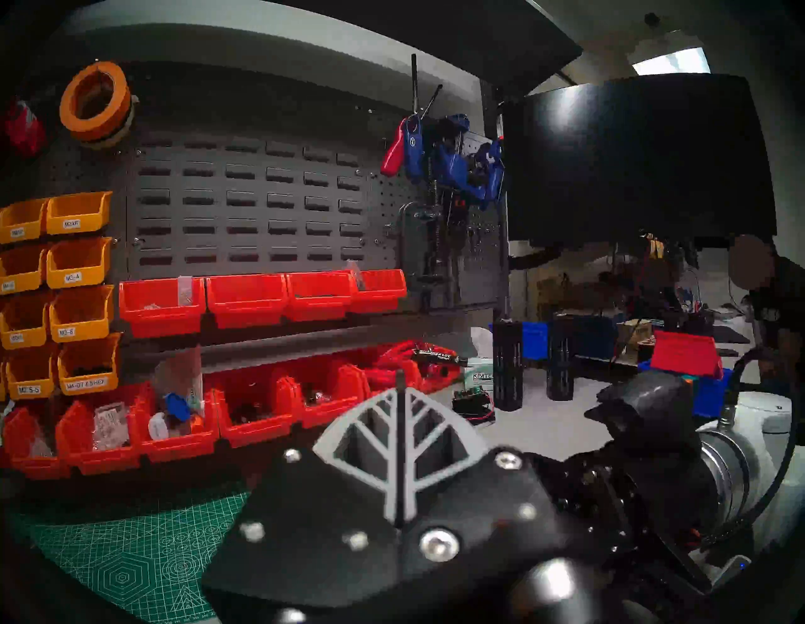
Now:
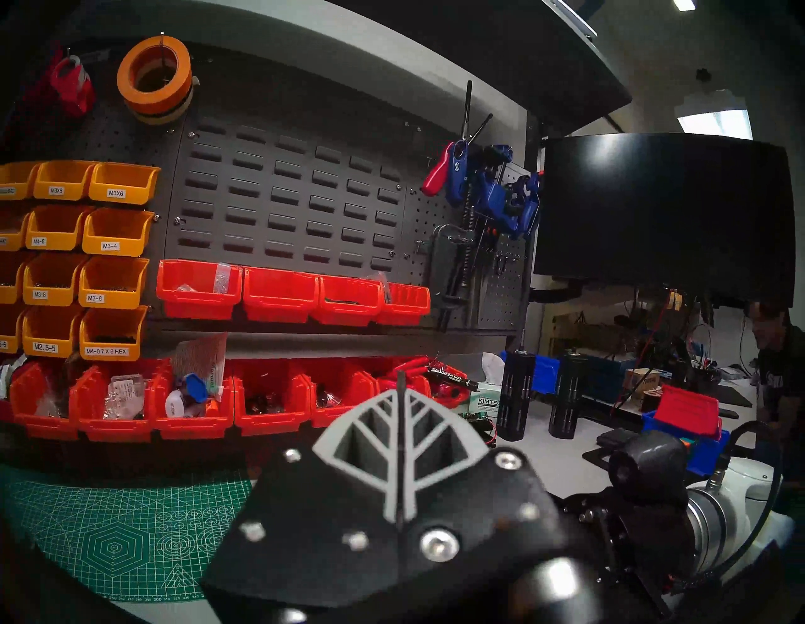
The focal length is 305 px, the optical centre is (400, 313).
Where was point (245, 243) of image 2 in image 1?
[207, 252]
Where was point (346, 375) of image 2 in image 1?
[332, 371]
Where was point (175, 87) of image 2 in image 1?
[114, 109]
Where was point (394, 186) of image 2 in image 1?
[353, 172]
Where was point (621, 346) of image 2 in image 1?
[609, 302]
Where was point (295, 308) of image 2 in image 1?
[264, 309]
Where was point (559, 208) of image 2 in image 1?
[525, 170]
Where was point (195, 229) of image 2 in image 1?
[155, 247]
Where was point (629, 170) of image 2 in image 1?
[589, 121]
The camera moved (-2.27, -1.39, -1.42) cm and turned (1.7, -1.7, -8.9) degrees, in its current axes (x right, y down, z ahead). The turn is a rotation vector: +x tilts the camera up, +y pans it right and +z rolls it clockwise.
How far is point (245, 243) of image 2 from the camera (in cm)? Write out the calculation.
In image 1: (207, 252)
Lens distortion: too large to triangulate
Depth by eye ~ 52.9 cm
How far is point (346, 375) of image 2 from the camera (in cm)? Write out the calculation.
In image 1: (332, 371)
Lens distortion: small
Without the rotation = (332, 371) rotated by (-1.7, 1.7, 8.9) degrees = (332, 369)
Shift in x = 332 - 346 = -14 px
Pixels from centre = 332 - 400 = -68 px
Depth = (focal length * move right - pixels from centre * move ahead) / shift = (305 * (-2.27) - (-68) * (-1.42)) / (-14) = (-692.35 - 96.56) / (-14) = -788.91 / (-14) = 56.4 cm
